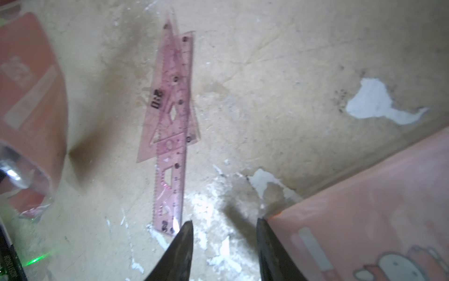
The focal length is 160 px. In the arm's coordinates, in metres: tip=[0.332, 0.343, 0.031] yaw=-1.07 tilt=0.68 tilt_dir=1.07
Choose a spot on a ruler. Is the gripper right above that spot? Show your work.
Ruler: pixel (173, 132)
Spot straight below the gripper: (234, 219)
Error right in the image ~ -0.055 m
Error up in the image ~ 0.060 m
Image right, in the arm's axes = (cos(yaw), sin(yaw)) = (cos(-1.07), sin(-1.07)) = (0.480, -0.877)
Image up, in the arm's axes = (-sin(yaw), cos(yaw)) = (0.877, 0.480)
Move = error right * image right + error up * image up = -0.055 * (0.480, -0.877) + 0.060 * (0.877, 0.480) = (0.026, 0.077) m
Goal = tip + move = (0.332, 0.343) + (0.026, 0.077) = (0.358, 0.420) m
Length of the move = sqrt(0.026**2 + 0.077**2) = 0.081 m
Lined up (within 0.02 m)? 0.081 >= 0.02, so no
